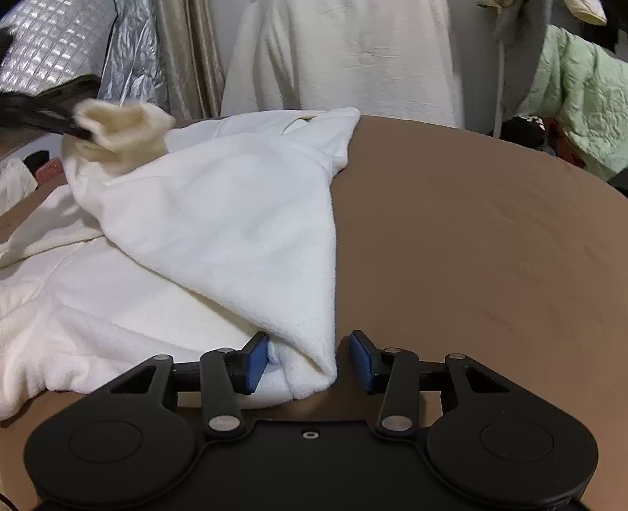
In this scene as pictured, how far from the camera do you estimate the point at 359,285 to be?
195 millimetres

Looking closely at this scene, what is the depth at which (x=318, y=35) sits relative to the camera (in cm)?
65.8

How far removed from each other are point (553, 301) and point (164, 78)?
5.163 ft

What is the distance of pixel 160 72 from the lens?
1016 millimetres

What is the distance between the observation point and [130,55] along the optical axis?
34.23 inches

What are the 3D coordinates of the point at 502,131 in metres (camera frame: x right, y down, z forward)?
(0.642, -0.457, 0.715)

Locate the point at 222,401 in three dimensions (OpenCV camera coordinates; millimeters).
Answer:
(-22, 33, 66)

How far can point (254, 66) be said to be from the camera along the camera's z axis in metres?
0.847

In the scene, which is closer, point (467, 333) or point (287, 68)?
point (467, 333)

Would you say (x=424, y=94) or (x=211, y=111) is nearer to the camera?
(x=424, y=94)

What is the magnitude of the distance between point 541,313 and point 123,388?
0.236 meters

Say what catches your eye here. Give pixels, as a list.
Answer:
- garment (220, 219)
- table (471, 235)
- light green quilt (580, 94)

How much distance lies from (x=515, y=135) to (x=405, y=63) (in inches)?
17.22

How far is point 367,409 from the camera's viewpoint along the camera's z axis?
0.127 metres

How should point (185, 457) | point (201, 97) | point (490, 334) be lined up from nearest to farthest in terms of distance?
point (185, 457)
point (490, 334)
point (201, 97)

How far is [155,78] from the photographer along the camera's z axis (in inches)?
39.96

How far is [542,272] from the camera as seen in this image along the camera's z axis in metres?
0.180

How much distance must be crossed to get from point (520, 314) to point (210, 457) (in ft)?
0.649
